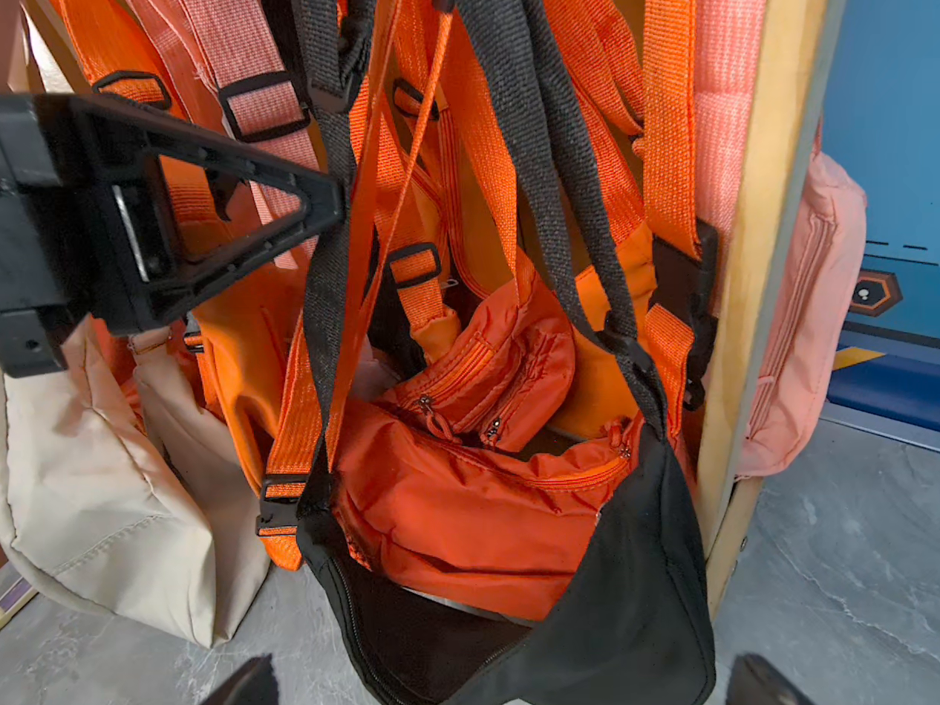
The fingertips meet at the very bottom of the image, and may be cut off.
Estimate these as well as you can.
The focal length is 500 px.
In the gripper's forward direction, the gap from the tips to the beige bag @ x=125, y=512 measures twenty-three centimetres.
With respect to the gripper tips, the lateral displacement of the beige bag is twenty-eight centimetres left.
